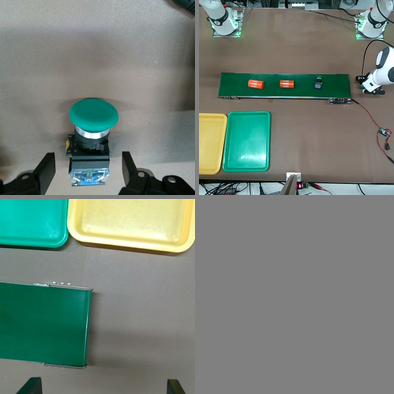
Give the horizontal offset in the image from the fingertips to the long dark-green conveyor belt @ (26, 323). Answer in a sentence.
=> Centering the tool tip on the long dark-green conveyor belt @ (26, 323) calls for a sideways translation of 6.6 inches left.
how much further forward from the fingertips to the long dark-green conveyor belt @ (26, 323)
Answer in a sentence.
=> Only counting the approach direction, the long dark-green conveyor belt @ (26, 323) is forward of the fingertip plane by 9.8 inches.
